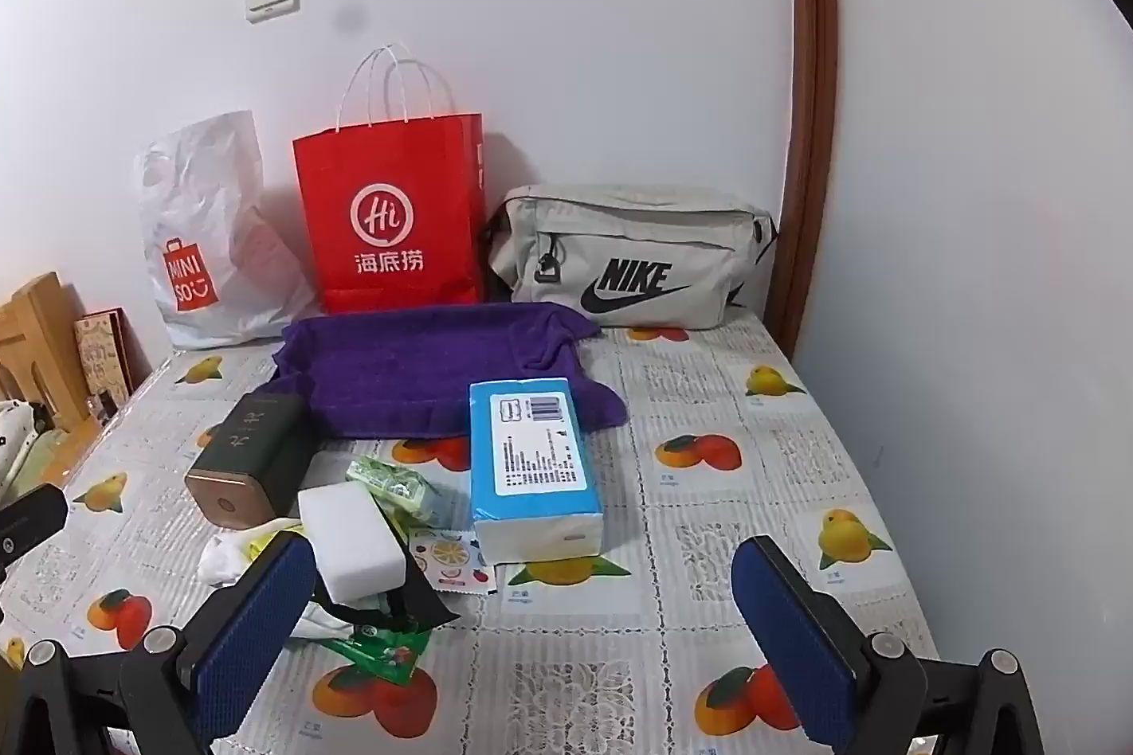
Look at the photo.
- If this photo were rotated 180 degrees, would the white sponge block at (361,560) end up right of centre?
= yes
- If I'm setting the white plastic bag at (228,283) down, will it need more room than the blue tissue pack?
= yes
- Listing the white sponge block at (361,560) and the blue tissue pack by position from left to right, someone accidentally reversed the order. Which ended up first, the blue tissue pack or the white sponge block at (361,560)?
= the blue tissue pack
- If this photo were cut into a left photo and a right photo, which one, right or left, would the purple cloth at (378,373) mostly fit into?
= left
